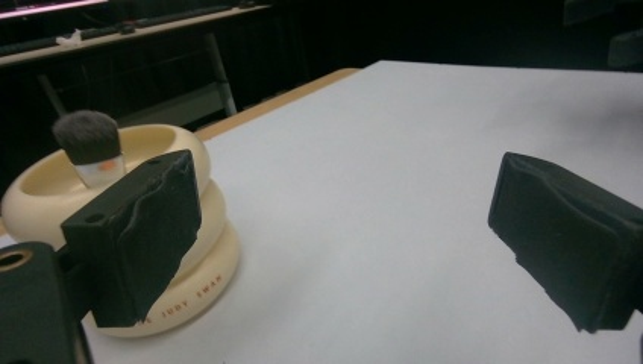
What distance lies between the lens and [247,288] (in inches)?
8.44

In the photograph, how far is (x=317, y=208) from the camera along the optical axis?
10.97 inches

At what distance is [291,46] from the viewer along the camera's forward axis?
250.7cm

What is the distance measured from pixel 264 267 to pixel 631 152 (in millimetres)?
331

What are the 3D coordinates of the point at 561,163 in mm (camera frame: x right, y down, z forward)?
(212, -17, 288)

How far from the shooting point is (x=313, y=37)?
142.1 cm

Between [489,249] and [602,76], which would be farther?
[602,76]

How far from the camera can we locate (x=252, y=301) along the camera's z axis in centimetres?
20.5

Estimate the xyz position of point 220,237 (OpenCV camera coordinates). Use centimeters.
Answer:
(-6.3, 3.4, 20.5)

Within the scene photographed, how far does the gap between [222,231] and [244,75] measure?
90.61 inches

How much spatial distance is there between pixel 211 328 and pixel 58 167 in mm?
131

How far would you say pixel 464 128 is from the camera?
0.37 m

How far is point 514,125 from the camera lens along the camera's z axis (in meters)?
0.36

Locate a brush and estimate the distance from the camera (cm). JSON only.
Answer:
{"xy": [90, 144], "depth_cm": 13.2}

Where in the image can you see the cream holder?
(193, 257)

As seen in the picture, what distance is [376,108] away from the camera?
45.6cm

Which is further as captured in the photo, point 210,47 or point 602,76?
point 210,47

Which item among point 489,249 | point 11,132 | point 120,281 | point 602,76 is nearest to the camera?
point 120,281

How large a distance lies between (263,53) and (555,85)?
7.235 ft
